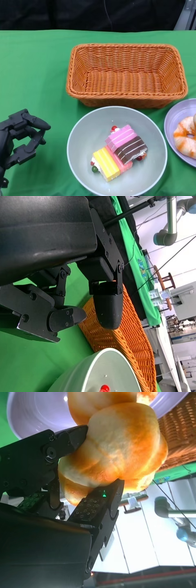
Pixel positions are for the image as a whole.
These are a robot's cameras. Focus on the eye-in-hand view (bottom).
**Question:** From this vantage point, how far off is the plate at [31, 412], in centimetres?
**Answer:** ~16.1 centimetres

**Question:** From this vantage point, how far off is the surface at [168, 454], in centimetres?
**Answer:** ~21.7 centimetres

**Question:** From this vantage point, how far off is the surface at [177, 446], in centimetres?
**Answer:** ~21.4 centimetres

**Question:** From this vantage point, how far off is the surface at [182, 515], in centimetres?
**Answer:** ~137.7 centimetres

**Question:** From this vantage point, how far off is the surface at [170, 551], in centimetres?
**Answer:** ~187.0 centimetres

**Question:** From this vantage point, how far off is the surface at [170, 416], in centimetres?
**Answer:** ~23.4 centimetres

